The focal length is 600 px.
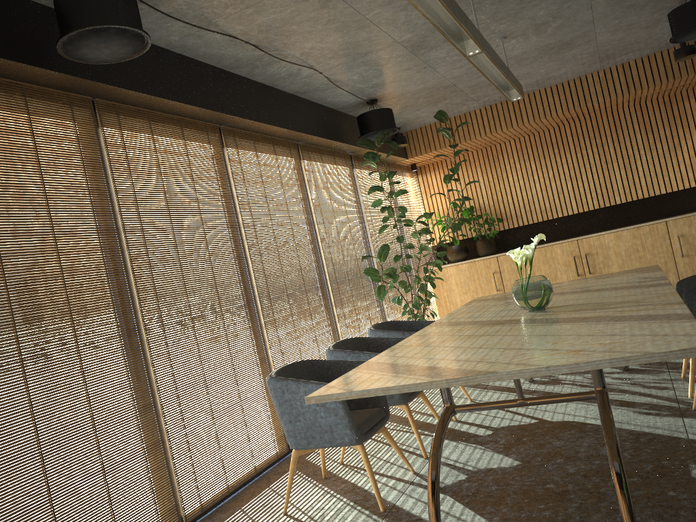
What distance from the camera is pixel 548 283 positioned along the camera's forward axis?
4.36m

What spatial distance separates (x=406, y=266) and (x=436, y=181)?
10.3ft

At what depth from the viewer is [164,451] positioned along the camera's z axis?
4.13m

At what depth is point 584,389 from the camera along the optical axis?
548 centimetres

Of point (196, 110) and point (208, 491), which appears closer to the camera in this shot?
point (208, 491)

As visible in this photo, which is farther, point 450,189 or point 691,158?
point 691,158

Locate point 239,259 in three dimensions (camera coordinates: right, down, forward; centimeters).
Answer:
(-97, -1, 538)

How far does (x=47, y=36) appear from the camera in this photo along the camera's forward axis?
3.66 m

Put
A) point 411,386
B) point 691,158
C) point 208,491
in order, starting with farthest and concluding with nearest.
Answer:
point 691,158, point 208,491, point 411,386

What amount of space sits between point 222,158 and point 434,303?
560cm

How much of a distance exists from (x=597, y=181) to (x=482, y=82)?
121 inches

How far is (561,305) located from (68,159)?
3.54 m

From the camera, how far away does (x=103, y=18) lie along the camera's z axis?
10.7 ft

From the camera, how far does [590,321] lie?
344 centimetres

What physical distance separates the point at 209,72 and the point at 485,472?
3837 mm

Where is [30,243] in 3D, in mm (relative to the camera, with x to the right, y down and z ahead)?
(-1862, -102, 3532)

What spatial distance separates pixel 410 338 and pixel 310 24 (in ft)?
8.54

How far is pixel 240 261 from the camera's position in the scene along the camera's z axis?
5384mm

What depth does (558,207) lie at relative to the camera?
9813 mm

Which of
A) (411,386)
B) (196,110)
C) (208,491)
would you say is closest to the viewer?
(411,386)

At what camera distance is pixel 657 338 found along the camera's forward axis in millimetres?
2621

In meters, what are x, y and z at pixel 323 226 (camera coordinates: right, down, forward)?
(-0.29, -0.40, 7.00)

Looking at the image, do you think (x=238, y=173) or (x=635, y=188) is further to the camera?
(x=635, y=188)
